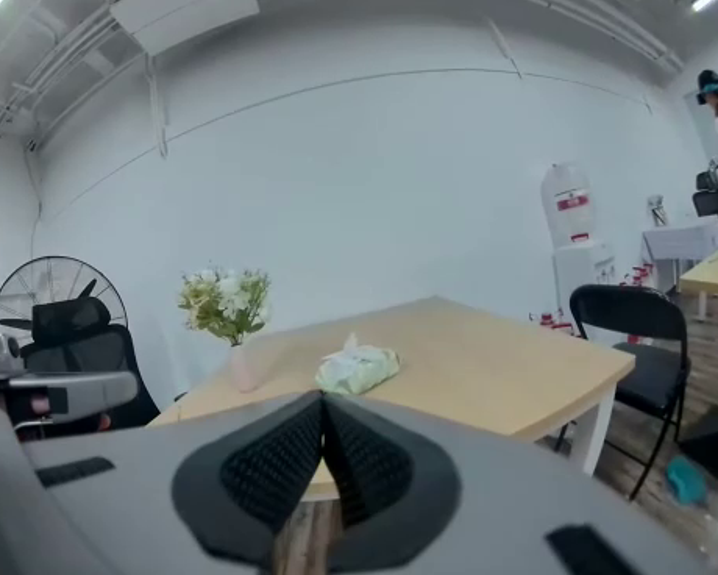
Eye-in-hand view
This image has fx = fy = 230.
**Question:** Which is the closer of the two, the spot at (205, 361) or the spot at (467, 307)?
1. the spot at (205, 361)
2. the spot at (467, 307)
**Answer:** 2. the spot at (467, 307)

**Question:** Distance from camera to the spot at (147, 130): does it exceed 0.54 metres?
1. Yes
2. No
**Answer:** 1. Yes

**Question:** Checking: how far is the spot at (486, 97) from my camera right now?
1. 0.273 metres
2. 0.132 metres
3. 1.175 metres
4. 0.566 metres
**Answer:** 3. 1.175 metres

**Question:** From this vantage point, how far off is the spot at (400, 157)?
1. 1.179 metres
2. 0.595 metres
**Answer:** 1. 1.179 metres

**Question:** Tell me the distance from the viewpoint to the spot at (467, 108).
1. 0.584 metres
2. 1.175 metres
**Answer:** 2. 1.175 metres

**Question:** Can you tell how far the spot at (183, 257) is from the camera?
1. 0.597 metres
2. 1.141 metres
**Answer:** 2. 1.141 metres

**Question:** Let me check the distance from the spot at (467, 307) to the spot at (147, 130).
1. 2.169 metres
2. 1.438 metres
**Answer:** 1. 2.169 metres

